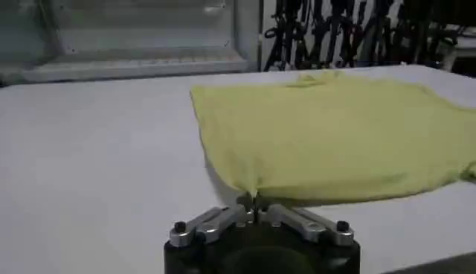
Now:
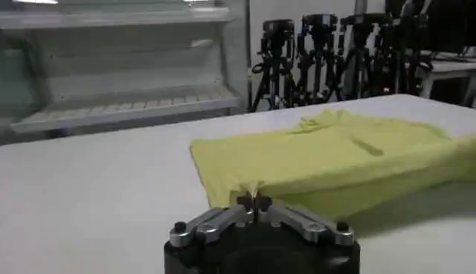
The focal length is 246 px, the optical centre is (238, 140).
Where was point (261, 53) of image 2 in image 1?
[275, 16]
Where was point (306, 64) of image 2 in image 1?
[321, 31]
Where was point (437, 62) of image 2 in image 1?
[464, 38]
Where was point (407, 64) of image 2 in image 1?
[429, 38]
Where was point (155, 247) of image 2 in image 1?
[147, 172]
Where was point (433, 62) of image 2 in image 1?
[458, 38]
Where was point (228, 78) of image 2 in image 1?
[239, 42]
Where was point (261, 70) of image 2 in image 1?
[273, 35]
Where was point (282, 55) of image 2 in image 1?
[297, 19]
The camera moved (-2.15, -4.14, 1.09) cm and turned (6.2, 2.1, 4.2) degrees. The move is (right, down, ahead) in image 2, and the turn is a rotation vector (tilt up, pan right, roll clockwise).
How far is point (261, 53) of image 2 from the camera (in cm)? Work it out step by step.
Same point in image 1: (275, 16)
Lens distortion: small
Without the rotation = (275, 16) rotated by (-6.2, -2.1, -4.2) degrees = (257, 46)
Disparity in y = 46 - 53 = -7 px, too small to triangulate
Depth by eye ~ 131.3 cm
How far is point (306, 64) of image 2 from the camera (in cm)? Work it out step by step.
Same point in image 1: (321, 31)
Lens distortion: small
Without the rotation = (321, 31) rotated by (-6.2, -2.1, -4.2) degrees = (301, 57)
Disparity in y = 57 - 64 = -7 px, too small to triangulate
Depth by eye ~ 126.0 cm
